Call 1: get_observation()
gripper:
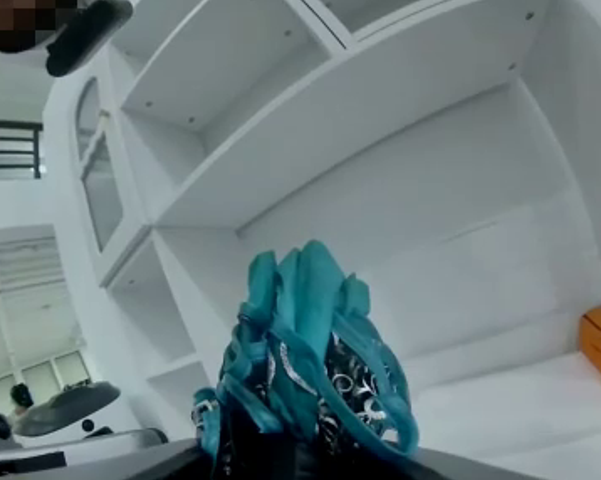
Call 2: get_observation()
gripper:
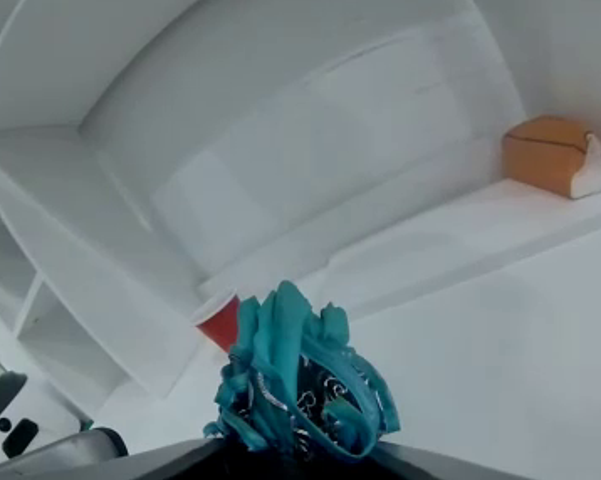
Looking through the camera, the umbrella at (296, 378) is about 8cm away.
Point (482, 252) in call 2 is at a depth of 24cm.
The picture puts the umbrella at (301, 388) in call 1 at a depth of 8cm.
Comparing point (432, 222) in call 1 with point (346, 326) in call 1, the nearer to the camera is point (346, 326) in call 1.
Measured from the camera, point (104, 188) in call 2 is 43cm away.
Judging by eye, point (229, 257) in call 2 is 50cm from the camera.
